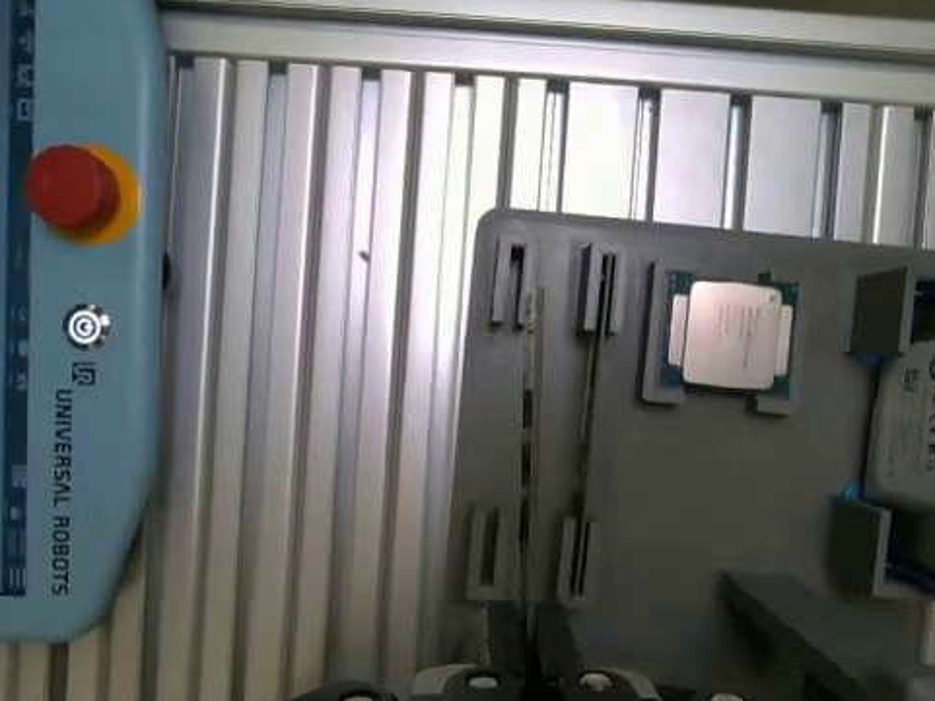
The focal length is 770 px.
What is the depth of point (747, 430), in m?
0.322
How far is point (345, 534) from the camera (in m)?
0.332
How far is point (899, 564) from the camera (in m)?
0.293
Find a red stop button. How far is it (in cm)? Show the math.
Location: (70, 183)
Edge pixels: (45, 220), (97, 157)
Span in pixels = sqrt((97 - 45)**2 + (220 - 157)**2) = 82 px
Physical span ~ 2.9 cm
Depth = focal length * physical span / span in pixels = 770 * 2.9 / 82 = 27.2 cm
